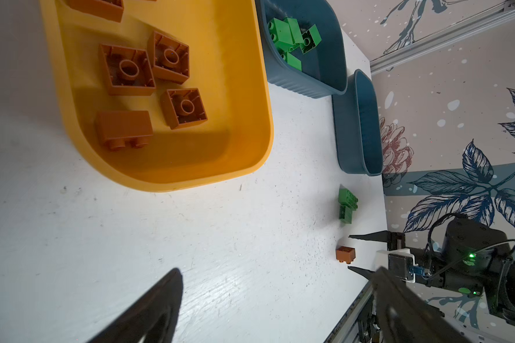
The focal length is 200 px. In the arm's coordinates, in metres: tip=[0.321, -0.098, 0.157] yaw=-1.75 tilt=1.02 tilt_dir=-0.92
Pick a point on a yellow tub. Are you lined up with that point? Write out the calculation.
Yellow tub: at (211, 145)
Going straight down, the gripper lands at: (165, 244)
Gap right in the picture ≈ 0.038 m
Gap up in the picture ≈ 0.100 m
Picture right, in the arm's axes = (cos(yaw), sin(yaw)) = (cos(-1.75), sin(-1.75)) = (-0.178, -0.984)
Picture up, in the arm's axes = (-sin(yaw), cos(yaw)) = (0.984, -0.178)
Move = gap right × picture right + gap up × picture up = 0.038 × (-0.178, -0.984) + 0.100 × (0.984, -0.178) = (0.092, -0.055) m
Goal = tip + move = (0.321, -0.098) + (0.092, -0.055) = (0.413, -0.153) m
Length of the move = √(0.092² + (-0.055)²) = 0.107 m
Lined up (within 0.02 m)? 0.107 ≥ 0.02, so no
